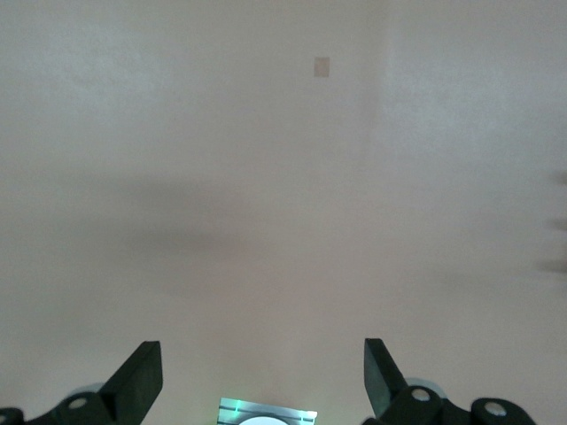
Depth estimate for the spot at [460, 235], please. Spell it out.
Fifty-nine centimetres
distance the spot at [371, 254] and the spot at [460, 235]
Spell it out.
Fifteen centimetres
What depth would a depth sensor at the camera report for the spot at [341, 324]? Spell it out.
Sixty-four centimetres
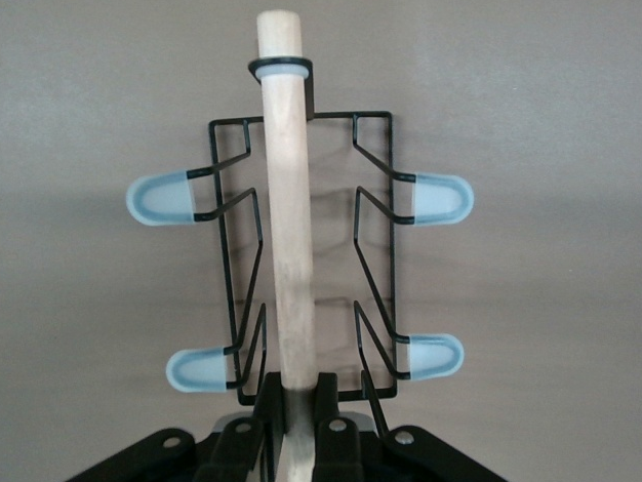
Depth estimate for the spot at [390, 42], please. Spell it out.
Twenty-eight centimetres
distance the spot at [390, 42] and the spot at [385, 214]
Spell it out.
Twelve centimetres
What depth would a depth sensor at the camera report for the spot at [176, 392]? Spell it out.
Thirty-four centimetres
